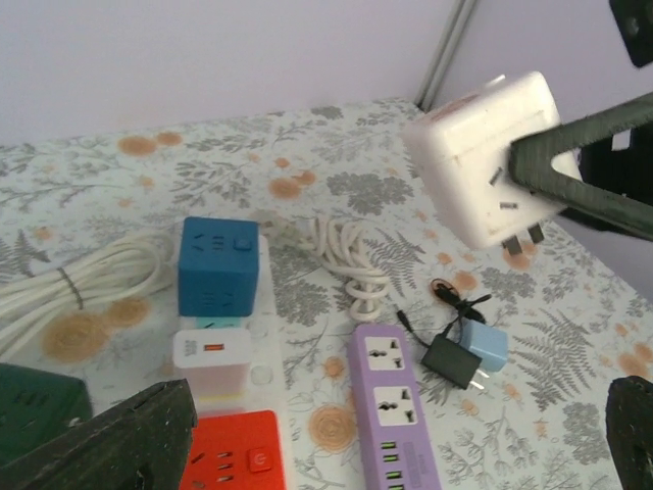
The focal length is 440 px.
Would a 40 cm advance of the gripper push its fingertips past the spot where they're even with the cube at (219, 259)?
yes

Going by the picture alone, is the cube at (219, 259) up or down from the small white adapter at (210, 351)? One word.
up

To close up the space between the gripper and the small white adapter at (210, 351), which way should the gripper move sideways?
left

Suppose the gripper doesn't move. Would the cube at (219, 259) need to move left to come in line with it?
no

